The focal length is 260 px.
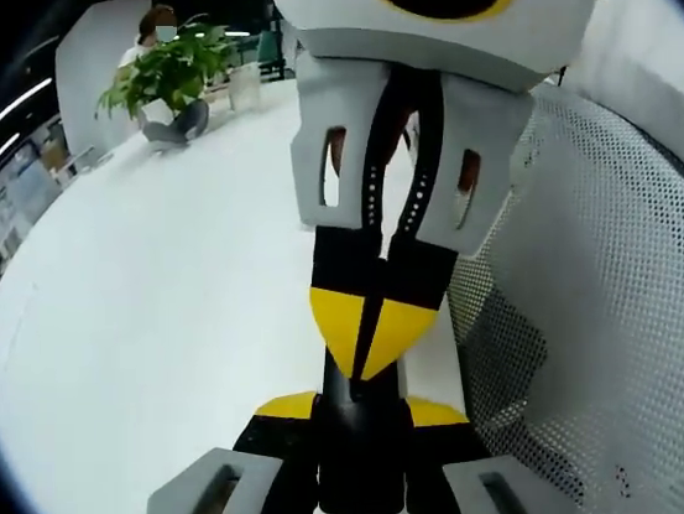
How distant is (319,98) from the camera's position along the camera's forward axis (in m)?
0.080

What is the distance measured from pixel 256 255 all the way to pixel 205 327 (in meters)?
0.074

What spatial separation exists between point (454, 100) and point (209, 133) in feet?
1.994

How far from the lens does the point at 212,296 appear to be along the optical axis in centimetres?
18.1

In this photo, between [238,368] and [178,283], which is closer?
[238,368]

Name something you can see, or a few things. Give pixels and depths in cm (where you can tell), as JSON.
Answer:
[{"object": "plain white table", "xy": [141, 318], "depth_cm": 16.5}, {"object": "potted green plant", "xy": [165, 71]}, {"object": "white perforated mesh", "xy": [624, 318]}, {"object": "black remote control", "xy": [359, 455], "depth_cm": 9.0}]

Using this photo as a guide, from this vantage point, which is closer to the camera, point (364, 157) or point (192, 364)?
point (364, 157)

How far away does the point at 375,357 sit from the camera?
112 mm

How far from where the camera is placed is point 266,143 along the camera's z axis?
40.5cm

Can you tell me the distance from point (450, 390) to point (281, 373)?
9.9 cm

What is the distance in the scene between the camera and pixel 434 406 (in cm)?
8.9

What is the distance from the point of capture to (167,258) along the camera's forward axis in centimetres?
21.4

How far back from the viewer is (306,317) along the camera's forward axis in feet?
0.550

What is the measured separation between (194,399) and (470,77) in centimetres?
20.6

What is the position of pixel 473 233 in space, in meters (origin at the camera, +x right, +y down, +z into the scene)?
(0.047, -0.009, 0.087)

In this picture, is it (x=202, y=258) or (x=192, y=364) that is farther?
(x=202, y=258)

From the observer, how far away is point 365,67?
7.2 centimetres

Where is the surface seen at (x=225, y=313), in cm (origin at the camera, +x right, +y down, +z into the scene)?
(-8.3, 3.9, 17.0)
